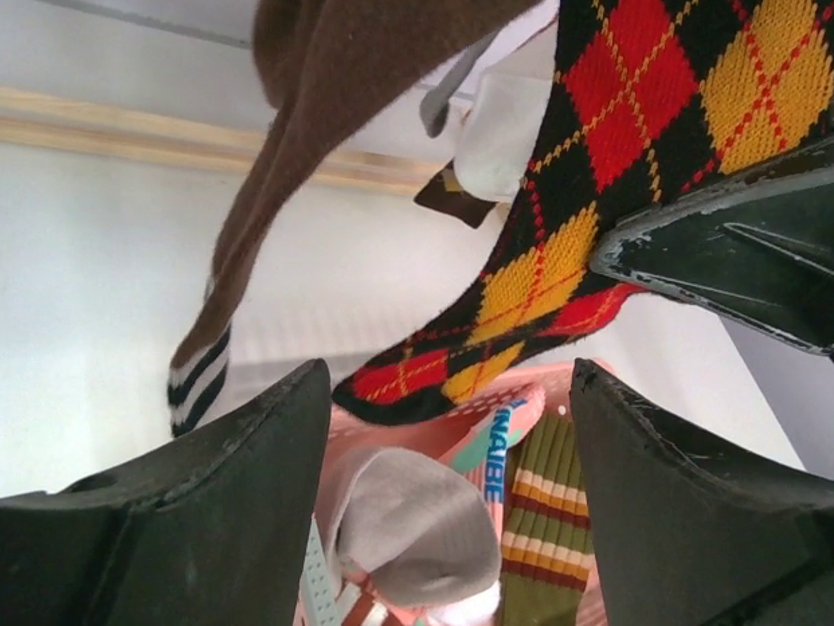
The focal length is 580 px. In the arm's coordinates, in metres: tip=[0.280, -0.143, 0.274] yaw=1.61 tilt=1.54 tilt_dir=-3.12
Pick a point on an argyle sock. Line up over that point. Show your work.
Argyle sock: pixel (696, 61)
Going straight down, the gripper lands at: (212, 580)
Offset right in the image ≈ 0.031 m
Offset up in the image ≈ 0.067 m
Image right, in the arm's axes = (cos(yaw), sin(yaw)) = (cos(1.61), sin(1.61)) = (-0.039, 0.999)
Image up, in the arm's axes = (-sin(yaw), cos(yaw)) = (-0.999, -0.039)
Move = offset right × image right + offset up × image up = 0.031 × (-0.039, 0.999) + 0.067 × (-0.999, -0.039) = (-0.068, 0.028) m
Target = tip + move = (0.280, -0.143) + (-0.068, 0.028) = (0.212, -0.115) m
Length of the move = √((-0.068)² + 0.028²) = 0.074 m
Lined up before moving (within 0.02 m)? 0.074 ≥ 0.02, so no
